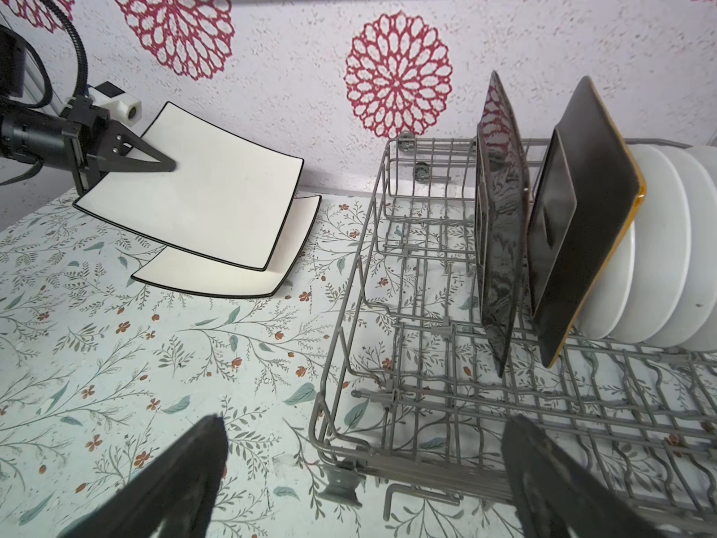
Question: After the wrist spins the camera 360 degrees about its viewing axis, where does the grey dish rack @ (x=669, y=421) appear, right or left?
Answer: Right.

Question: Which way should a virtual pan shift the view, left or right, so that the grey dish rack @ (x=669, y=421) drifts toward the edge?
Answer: Left.

